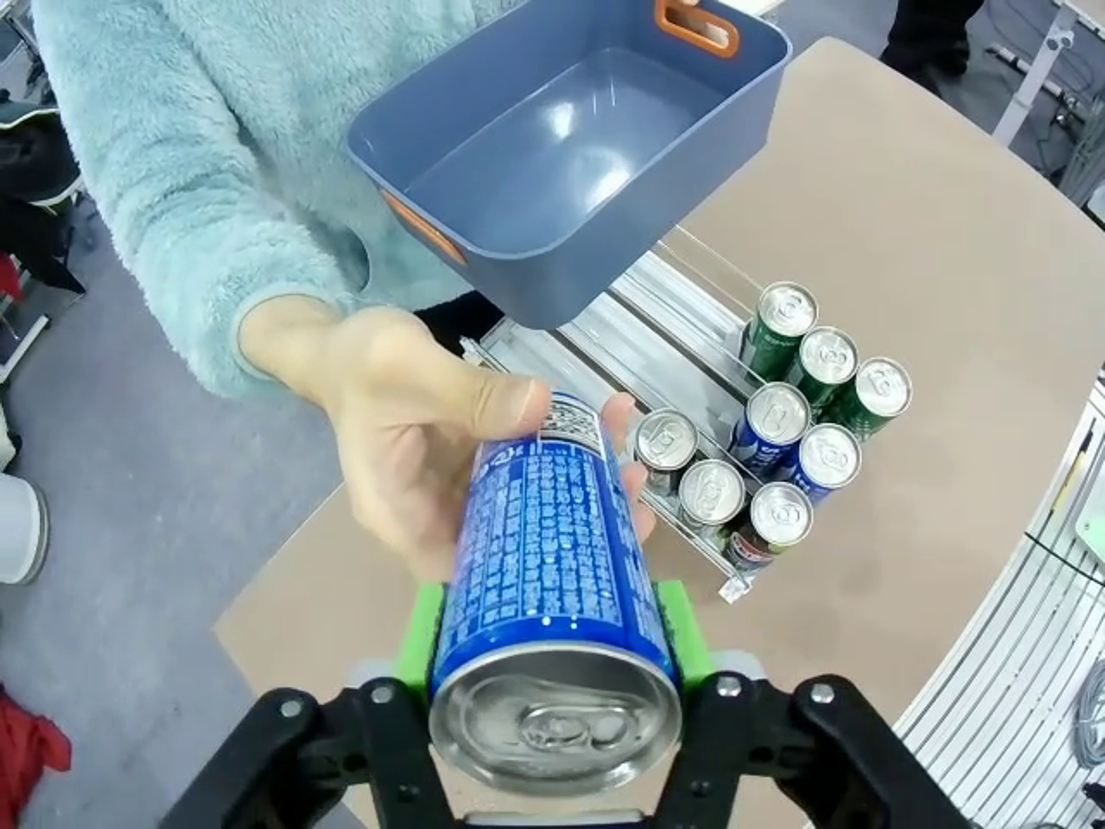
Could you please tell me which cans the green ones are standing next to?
The blue cans on the table.

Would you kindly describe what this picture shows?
A person in a fluffy light blue top and a gripper with green pads both hold a blue can, above a table with more cans and near an empty blue basket with orange handles.

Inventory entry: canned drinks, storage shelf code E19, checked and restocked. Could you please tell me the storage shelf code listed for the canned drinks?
E19

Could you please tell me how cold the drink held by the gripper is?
Sorry, the photo can't show that.

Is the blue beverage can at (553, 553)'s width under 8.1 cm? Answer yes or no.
Yes

